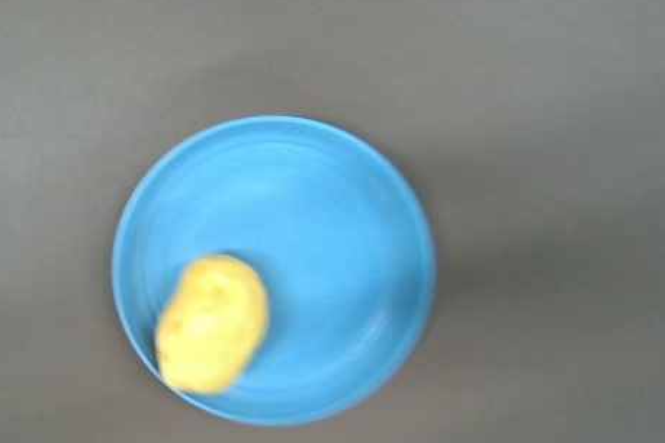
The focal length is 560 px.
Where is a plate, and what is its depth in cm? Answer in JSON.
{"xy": [289, 195], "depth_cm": 35.7}
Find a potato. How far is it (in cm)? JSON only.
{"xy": [212, 323], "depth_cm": 33.3}
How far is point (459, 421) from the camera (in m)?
0.402
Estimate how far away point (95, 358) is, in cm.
38.9
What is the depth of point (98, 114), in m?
0.346
